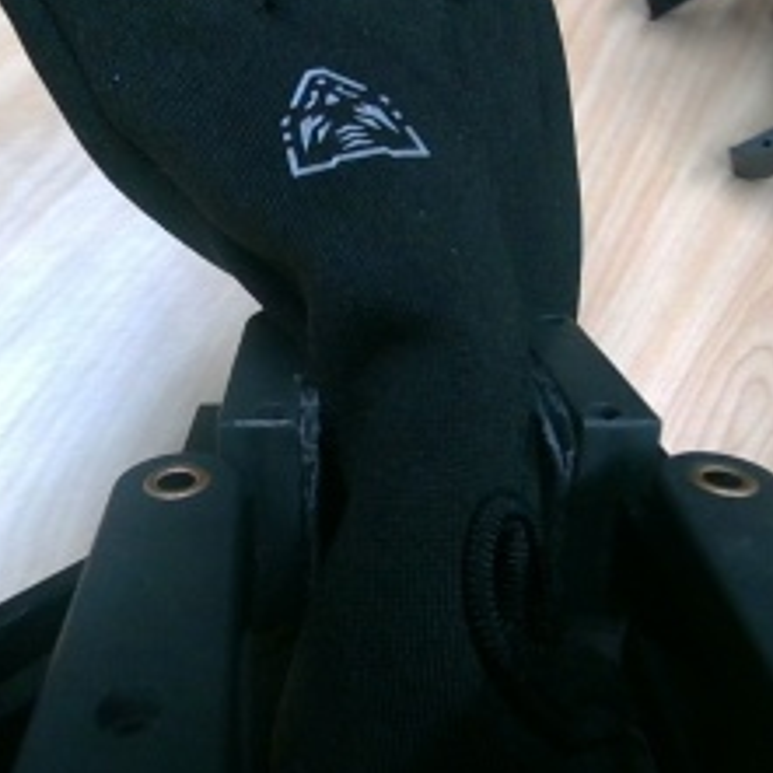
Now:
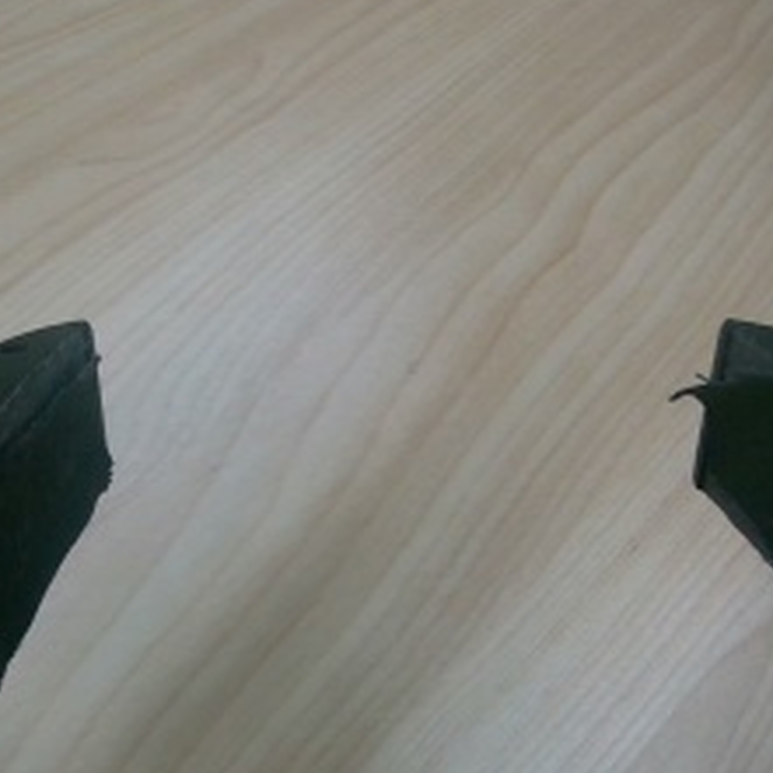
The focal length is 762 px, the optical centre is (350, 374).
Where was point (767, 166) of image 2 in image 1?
[594, 171]
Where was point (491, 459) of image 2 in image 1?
hidden
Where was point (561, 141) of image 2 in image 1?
hidden
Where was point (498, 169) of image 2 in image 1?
hidden
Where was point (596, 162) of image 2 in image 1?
hidden
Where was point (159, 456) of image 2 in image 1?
hidden
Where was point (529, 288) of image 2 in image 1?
hidden
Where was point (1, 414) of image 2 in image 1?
on the gripper
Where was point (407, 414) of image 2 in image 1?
hidden
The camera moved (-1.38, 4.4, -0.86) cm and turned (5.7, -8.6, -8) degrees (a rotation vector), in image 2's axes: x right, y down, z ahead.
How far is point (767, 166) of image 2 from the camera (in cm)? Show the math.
Same point in image 1: (594, 171)
Lens distortion: small
With the camera's turn undone = (594, 171) rotated by (-5.7, 8.6, 8) degrees = (743, 285)
Parallax in y = 285 - 166 = 119 px
Pixels from centre = 285 - 374 = -89 px
Depth = (focal length * move down - pixels from centre * move ahead) / parallax = (762 * 4.4 - (-89) * (-0.86)) / 119 = (3352.8 - 76.54) / 119 = 3276.26 / 119 = 27.5 cm
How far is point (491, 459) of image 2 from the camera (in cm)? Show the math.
Same point in image 1: hidden, so can't triangulate
Depth ~ 20.6 cm
